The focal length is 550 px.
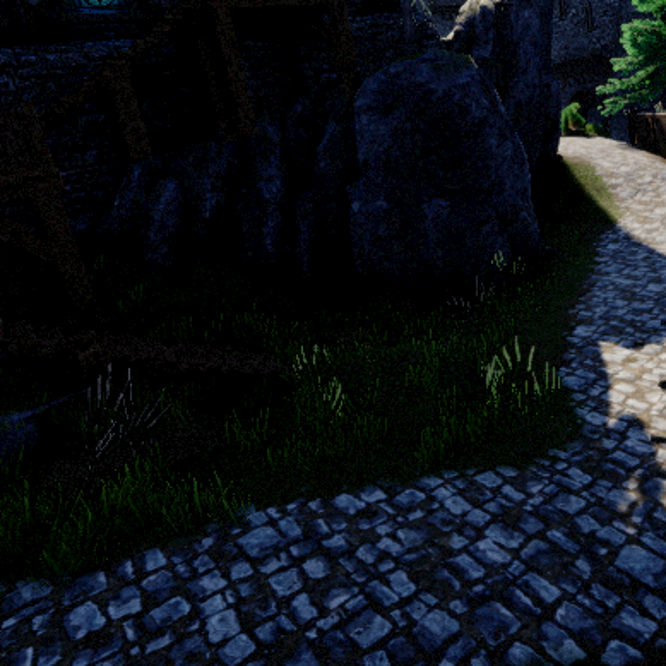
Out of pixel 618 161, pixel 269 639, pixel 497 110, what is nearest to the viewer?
pixel 269 639

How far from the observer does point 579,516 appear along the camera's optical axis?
6161 millimetres

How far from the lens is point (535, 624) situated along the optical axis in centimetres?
498

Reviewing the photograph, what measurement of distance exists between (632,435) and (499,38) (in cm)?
1437

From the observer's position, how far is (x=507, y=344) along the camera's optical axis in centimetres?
1051

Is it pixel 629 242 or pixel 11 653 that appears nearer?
pixel 11 653

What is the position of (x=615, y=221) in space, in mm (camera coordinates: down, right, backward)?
(-3694, 9362, -16841)

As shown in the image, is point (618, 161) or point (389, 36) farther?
point (618, 161)

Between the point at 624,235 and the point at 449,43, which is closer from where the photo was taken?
the point at 624,235

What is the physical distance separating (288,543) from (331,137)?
34.5ft

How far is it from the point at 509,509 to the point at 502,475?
2.36ft

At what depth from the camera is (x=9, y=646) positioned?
544 cm

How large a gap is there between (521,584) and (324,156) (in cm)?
1139

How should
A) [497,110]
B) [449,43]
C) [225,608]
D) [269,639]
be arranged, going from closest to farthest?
[269,639] < [225,608] < [497,110] < [449,43]

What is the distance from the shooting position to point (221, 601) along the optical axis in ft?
18.4

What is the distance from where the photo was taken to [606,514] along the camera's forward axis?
613 cm

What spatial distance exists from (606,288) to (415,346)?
5.45 metres

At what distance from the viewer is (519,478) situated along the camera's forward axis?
699 centimetres

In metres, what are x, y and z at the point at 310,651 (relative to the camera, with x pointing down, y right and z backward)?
(2.60, -0.14, -4.96)

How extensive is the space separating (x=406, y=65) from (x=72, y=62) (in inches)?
300

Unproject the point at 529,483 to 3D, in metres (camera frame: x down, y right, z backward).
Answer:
(1.84, 2.49, -6.85)

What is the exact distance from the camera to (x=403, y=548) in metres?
6.03

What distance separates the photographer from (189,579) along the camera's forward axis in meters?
5.98
